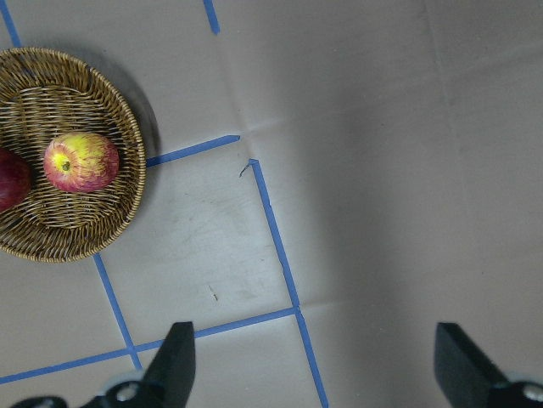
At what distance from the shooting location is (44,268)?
532mm

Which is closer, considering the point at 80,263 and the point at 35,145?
the point at 35,145

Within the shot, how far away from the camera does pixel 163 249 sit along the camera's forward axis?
51.8 centimetres

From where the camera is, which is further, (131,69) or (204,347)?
(204,347)

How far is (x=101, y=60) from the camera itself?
1.569 ft

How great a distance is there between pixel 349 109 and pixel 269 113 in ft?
0.316

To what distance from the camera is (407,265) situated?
0.503 meters

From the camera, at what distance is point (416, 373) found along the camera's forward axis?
0.531 m

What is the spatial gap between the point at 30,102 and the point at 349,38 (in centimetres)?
39.8

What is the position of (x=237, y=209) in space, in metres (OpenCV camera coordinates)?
(-0.049, 0.008, 0.503)

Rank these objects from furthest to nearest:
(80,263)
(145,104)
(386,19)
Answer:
(80,263) → (145,104) → (386,19)

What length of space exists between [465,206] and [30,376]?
0.644m

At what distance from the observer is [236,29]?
1.519 feet

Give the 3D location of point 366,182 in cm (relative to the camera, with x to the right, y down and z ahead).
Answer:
(11.4, -2.6, 48.8)

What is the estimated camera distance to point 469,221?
1.602 feet

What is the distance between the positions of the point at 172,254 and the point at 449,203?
0.359 meters

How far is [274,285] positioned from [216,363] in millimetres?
142

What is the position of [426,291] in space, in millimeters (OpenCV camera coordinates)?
(195, 115, 508)

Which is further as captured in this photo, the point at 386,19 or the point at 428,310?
the point at 428,310

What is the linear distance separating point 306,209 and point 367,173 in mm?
88

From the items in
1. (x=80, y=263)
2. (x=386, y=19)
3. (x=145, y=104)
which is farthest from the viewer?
(x=80, y=263)

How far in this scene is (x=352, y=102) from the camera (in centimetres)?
47.1

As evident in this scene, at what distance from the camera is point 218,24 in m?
0.463
